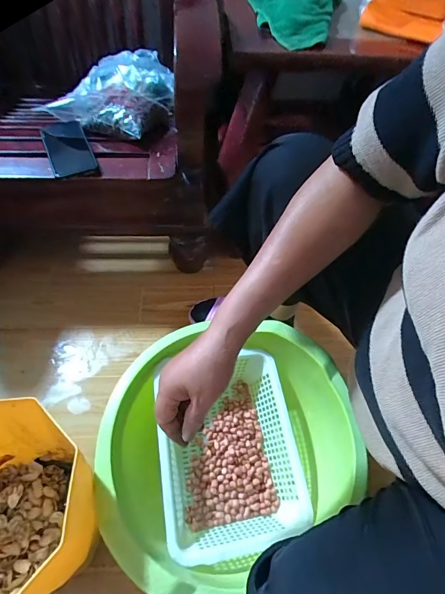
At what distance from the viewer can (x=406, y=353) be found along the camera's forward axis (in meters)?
0.292

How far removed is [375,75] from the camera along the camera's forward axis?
32.39 inches

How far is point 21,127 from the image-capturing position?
730mm

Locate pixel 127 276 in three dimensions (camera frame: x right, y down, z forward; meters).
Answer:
(-0.249, -0.056, 0.910)

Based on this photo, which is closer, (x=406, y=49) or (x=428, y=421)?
(x=428, y=421)

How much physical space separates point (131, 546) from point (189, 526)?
0.160 m

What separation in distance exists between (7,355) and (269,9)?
872 mm

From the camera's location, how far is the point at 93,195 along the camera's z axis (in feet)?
2.316

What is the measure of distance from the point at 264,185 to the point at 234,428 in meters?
0.431

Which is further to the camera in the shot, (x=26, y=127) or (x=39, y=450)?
(x=26, y=127)

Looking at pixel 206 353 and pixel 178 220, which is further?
pixel 178 220

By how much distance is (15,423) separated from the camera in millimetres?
454

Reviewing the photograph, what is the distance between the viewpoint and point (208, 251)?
87.4 cm

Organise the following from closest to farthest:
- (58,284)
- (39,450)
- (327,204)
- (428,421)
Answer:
(428,421) → (327,204) → (39,450) → (58,284)

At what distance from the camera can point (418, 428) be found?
27.7 centimetres

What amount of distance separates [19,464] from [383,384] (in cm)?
53.5

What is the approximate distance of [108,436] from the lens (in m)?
0.509

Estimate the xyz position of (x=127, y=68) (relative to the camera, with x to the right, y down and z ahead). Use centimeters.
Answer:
(-22.8, -54.6, 81.3)

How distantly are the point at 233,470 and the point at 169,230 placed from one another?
51.0cm

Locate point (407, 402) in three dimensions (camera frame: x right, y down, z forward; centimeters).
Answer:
(15.1, 8.6, 28.6)

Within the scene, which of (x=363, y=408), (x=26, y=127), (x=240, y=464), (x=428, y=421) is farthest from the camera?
(x=26, y=127)

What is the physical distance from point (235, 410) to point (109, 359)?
0.984 feet

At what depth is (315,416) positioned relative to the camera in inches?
24.36
